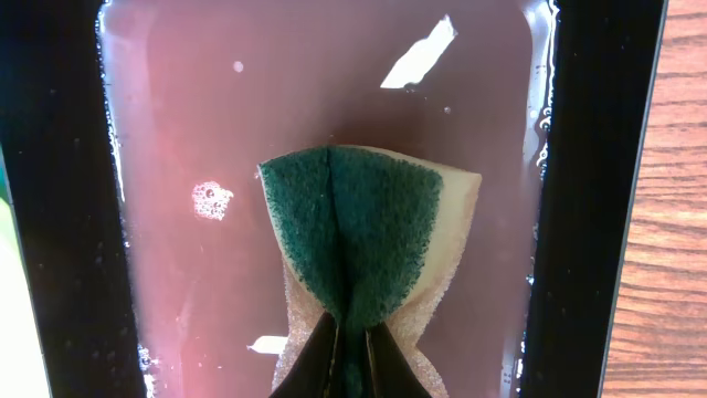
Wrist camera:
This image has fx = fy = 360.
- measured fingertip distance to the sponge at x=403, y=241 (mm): 28
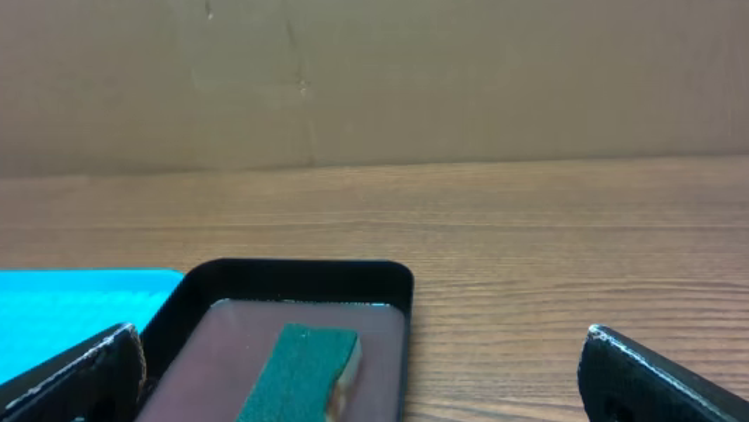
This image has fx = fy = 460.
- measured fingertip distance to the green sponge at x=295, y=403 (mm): 198
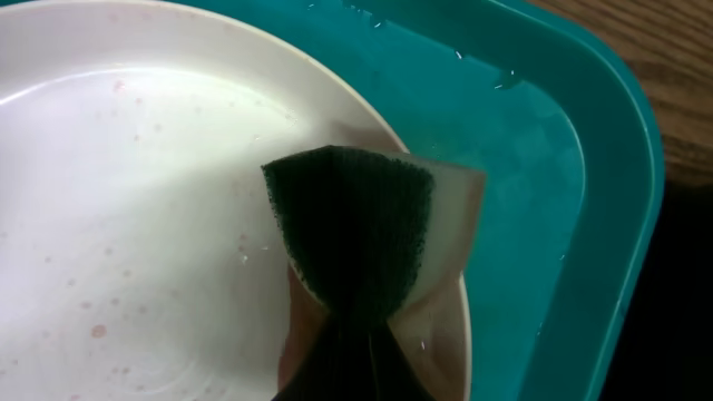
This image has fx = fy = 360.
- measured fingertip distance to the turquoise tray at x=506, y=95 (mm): 92
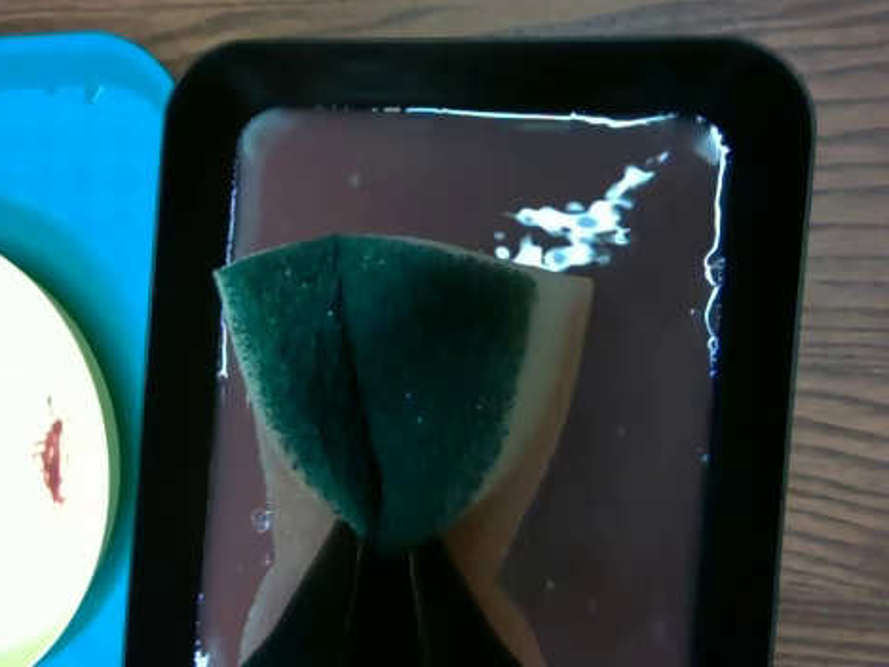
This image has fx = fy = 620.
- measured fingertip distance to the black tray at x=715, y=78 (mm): 164
